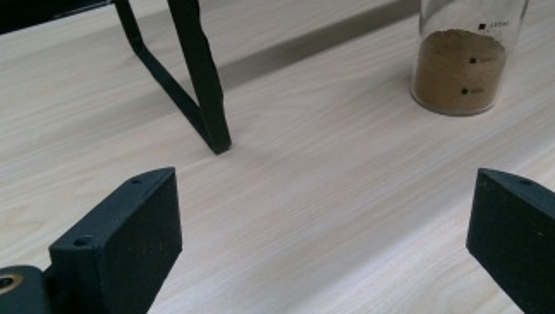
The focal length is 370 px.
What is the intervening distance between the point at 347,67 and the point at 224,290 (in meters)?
0.268

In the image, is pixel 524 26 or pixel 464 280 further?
pixel 524 26

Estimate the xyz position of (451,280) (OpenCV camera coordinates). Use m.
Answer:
(0.099, 0.071, 0.208)

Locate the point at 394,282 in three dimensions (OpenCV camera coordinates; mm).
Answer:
(68, 73, 212)

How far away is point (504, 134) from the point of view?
29.3 cm

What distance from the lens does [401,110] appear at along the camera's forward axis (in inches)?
12.98

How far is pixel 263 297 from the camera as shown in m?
0.217

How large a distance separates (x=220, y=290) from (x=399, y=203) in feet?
0.426

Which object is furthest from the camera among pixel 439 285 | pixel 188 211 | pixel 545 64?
pixel 545 64

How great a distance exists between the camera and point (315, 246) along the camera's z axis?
235 mm

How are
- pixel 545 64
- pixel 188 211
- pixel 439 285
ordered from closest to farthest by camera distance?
1. pixel 439 285
2. pixel 188 211
3. pixel 545 64

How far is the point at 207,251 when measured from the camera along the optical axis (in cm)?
24.4

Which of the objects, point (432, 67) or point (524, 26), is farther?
point (524, 26)

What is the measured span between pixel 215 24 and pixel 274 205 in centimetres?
34.1

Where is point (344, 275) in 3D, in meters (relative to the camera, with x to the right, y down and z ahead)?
(0.040, 0.070, 0.219)

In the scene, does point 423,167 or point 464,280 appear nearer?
point 464,280

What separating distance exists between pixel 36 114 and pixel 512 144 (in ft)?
1.449

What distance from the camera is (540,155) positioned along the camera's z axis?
272mm

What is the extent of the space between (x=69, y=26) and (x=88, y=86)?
20.3 centimetres

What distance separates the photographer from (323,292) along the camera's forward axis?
0.699ft

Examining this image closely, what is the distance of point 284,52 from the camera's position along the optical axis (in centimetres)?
43.7

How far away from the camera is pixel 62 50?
0.493 meters

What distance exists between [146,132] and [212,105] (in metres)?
0.090
